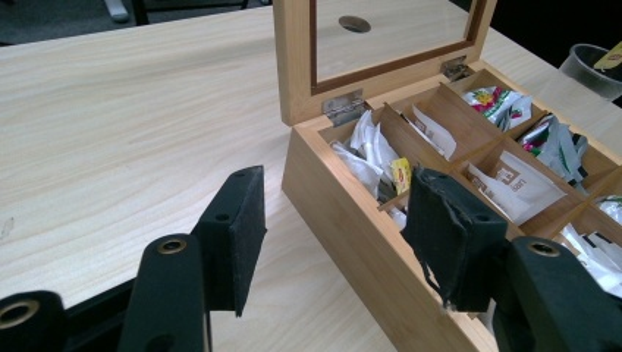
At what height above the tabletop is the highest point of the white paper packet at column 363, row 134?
74 mm
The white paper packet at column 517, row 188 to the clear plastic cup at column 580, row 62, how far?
177 mm
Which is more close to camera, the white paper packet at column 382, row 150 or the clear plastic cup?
the white paper packet
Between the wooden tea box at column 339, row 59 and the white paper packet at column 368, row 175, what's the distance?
87 mm
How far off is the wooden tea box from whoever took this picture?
225 mm
